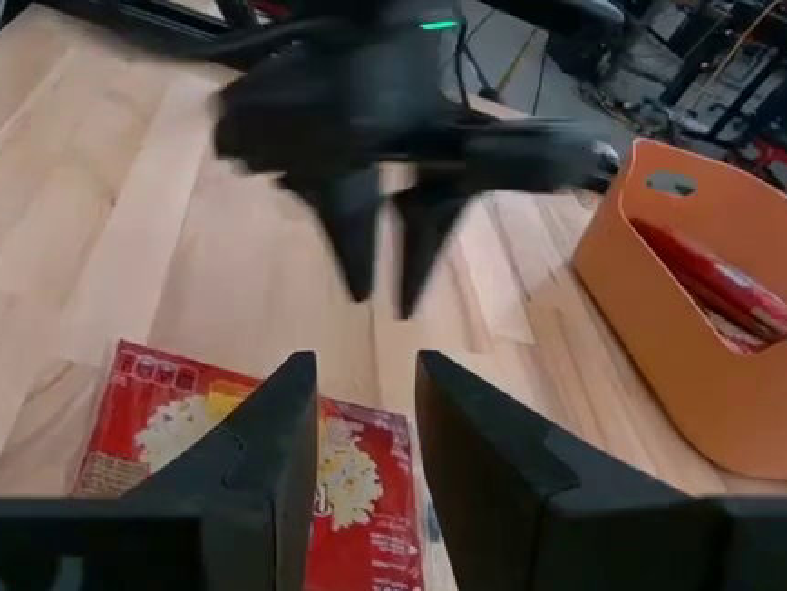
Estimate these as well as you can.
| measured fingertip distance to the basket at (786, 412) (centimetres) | 38.2 |
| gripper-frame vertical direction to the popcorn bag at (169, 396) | down |
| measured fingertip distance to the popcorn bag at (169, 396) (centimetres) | 21.1 |
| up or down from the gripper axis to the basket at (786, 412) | down |
